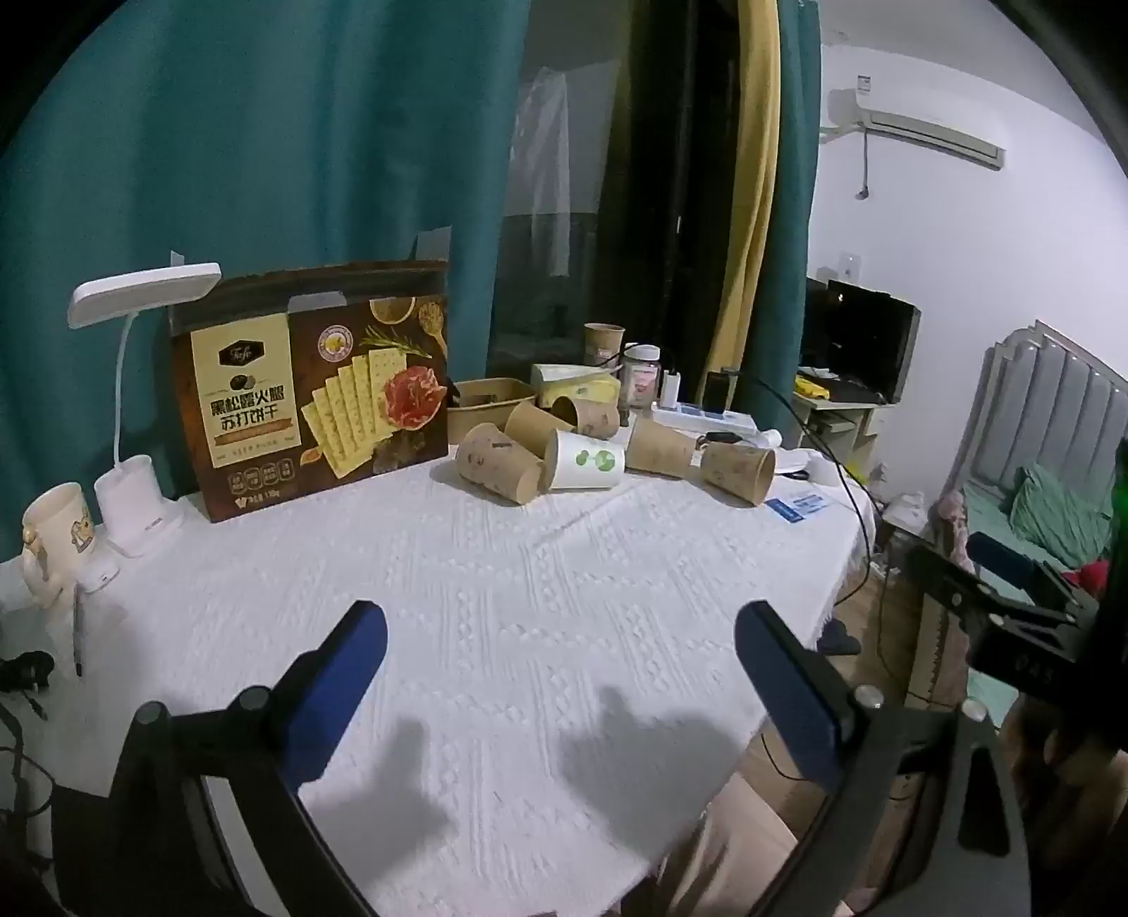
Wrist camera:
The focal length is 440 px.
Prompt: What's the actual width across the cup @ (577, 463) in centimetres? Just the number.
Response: 5.9

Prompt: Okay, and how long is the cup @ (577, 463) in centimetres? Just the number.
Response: 9.2

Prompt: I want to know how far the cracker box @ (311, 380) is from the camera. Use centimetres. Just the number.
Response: 40.7

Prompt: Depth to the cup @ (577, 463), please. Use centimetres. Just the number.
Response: 48.3

